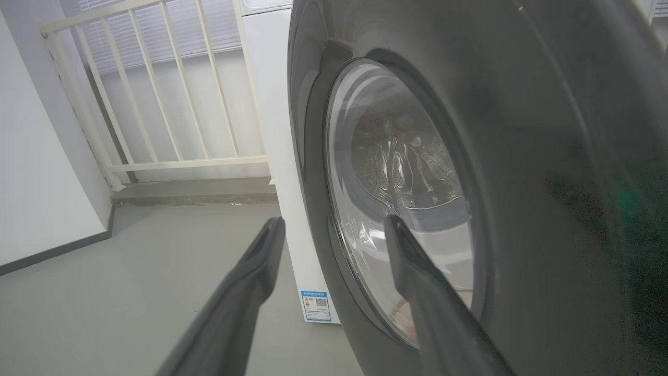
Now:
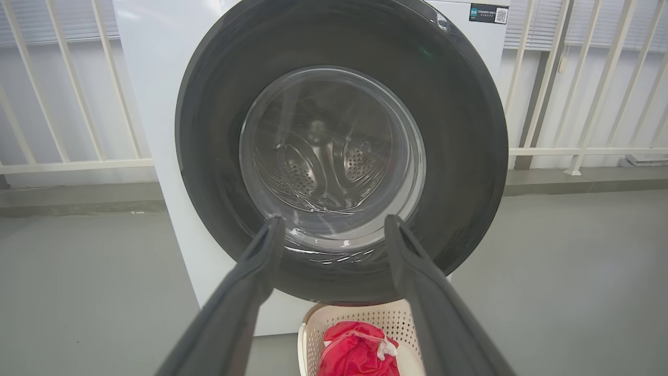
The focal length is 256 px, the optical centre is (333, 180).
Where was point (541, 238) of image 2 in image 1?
out of view
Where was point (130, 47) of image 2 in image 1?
[254, 52]
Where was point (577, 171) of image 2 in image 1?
out of view
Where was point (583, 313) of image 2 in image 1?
out of view
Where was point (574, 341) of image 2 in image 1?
out of view
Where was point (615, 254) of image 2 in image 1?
out of view
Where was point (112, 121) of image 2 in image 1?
[216, 124]
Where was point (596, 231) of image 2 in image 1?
out of view
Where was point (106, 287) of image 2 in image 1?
[215, 267]
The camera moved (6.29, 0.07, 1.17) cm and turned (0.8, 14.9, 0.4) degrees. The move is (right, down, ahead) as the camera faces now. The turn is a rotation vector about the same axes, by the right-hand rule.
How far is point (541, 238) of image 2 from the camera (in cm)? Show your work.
In image 1: out of view, so can't triangulate
Depth ≈ 98.3 cm
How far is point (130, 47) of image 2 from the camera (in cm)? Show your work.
In image 1: (254, 52)
Lens distortion: too large to triangulate
Depth ≈ 36.4 cm
